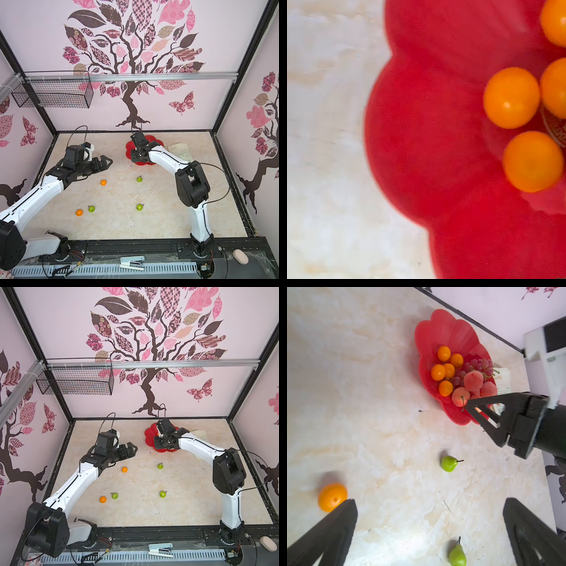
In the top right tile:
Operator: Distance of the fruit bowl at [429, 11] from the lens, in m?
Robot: 0.180 m
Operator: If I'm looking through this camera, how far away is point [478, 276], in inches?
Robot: 5.9 in
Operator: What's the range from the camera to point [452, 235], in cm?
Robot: 15.5 cm
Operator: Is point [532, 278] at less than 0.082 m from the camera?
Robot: nope
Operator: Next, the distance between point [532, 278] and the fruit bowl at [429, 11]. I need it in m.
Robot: 0.148 m
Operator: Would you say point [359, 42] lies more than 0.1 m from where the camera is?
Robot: yep
